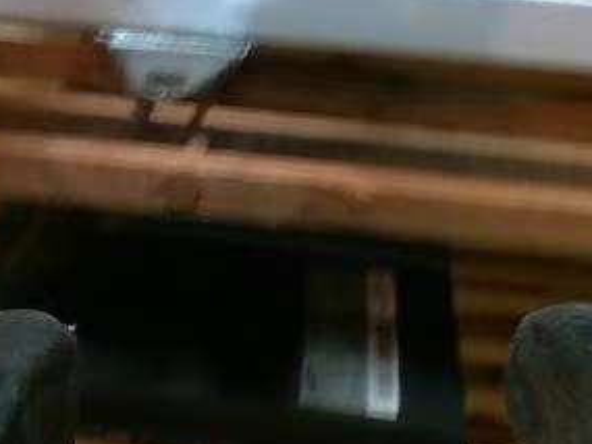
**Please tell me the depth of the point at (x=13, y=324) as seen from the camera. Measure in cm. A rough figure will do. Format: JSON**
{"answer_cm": 9}

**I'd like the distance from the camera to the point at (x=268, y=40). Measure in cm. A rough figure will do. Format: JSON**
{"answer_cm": 27}

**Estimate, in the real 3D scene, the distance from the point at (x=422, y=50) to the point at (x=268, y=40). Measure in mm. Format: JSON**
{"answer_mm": 49}

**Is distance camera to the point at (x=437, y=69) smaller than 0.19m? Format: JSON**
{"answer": false}

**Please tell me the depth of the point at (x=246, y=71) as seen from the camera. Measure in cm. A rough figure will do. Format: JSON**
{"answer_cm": 27}

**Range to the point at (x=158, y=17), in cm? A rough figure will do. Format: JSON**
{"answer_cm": 27}

